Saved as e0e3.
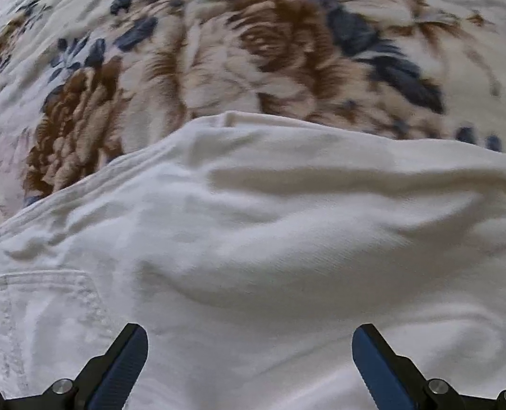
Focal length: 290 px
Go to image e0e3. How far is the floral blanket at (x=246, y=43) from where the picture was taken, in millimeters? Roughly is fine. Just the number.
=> 210
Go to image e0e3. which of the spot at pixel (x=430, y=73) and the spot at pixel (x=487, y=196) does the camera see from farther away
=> spot at pixel (x=430, y=73)
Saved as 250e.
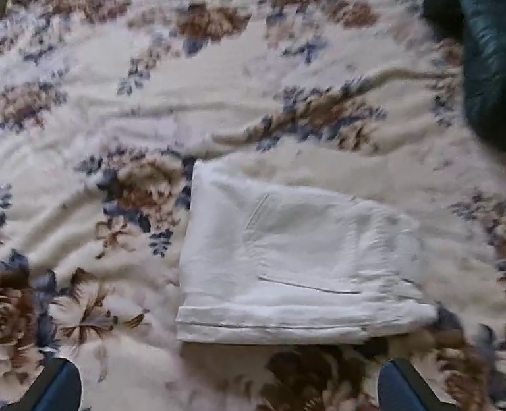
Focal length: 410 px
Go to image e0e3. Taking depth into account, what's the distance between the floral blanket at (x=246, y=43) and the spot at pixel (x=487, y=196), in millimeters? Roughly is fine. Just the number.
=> 207
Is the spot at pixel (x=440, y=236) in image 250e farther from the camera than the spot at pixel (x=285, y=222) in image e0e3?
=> Yes
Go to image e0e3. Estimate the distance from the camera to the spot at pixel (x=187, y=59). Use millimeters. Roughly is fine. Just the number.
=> 224
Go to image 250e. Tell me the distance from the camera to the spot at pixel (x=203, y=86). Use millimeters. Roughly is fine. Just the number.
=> 695
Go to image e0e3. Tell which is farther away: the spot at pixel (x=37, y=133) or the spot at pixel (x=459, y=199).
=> spot at pixel (x=37, y=133)
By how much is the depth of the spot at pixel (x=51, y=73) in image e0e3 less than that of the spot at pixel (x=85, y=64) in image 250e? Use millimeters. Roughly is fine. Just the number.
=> 485
